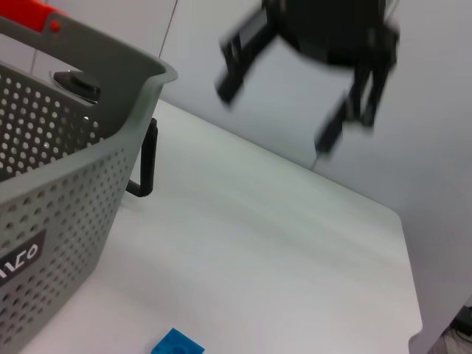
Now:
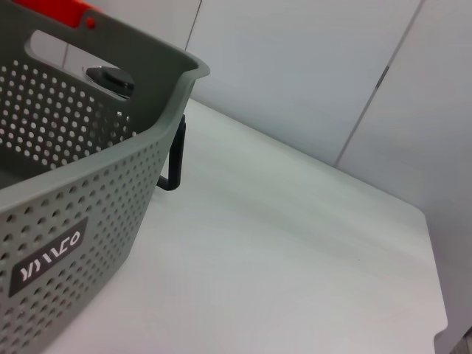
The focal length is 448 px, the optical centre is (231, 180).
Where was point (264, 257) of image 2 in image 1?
[239, 263]
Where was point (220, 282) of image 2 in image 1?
[192, 291]
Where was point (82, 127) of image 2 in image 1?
[48, 133]
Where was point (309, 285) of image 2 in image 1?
[284, 291]
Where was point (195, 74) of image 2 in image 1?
[162, 78]
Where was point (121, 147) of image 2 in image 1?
[82, 156]
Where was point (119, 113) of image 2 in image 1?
[85, 118]
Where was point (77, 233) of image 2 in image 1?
[35, 246]
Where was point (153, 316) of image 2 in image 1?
[121, 327]
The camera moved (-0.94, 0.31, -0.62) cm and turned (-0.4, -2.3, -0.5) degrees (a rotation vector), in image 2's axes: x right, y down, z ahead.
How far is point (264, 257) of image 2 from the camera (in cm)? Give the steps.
In image 1: (239, 263)
Lens distortion: small
With the camera's turn undone = (239, 263) rotated by (0.4, 2.3, 0.5) degrees = (256, 260)
Parallax in x = 256 - 264 = -8 px, too small to triangulate
Depth ~ 51.5 cm
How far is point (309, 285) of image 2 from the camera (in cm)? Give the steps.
In image 1: (284, 291)
Lens distortion: small
With the camera's turn undone = (284, 291) rotated by (0.4, 2.3, 0.5) degrees = (301, 289)
Parallax in x = 301 - 309 = -8 px, too small to triangulate
Depth ~ 49.9 cm
